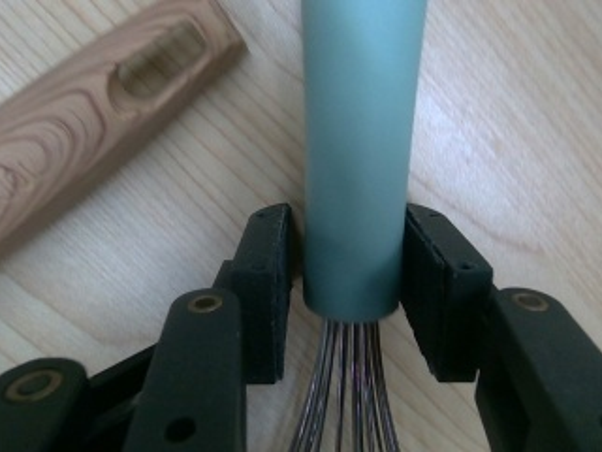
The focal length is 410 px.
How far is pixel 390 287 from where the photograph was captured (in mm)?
83

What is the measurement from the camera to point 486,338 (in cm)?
6.9

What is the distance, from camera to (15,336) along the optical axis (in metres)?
0.12

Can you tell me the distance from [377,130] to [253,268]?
3.2 cm

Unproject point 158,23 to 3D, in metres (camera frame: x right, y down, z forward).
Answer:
(-0.027, -0.039, 0.081)

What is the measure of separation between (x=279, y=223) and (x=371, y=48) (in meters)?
0.04

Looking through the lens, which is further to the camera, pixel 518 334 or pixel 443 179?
pixel 443 179

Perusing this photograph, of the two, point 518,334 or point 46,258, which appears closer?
point 518,334

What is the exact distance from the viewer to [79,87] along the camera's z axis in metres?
0.08

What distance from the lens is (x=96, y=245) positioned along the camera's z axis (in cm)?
11.0

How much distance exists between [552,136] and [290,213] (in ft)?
0.22

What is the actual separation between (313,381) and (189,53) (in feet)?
0.25

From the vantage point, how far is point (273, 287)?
71 millimetres

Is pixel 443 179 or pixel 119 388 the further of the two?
pixel 443 179

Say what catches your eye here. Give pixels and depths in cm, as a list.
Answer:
- whisk (360,142): 7.1 cm

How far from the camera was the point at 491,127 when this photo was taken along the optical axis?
9.7cm

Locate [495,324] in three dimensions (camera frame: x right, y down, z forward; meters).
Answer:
(0.032, 0.016, 0.066)

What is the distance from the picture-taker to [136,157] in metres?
0.10
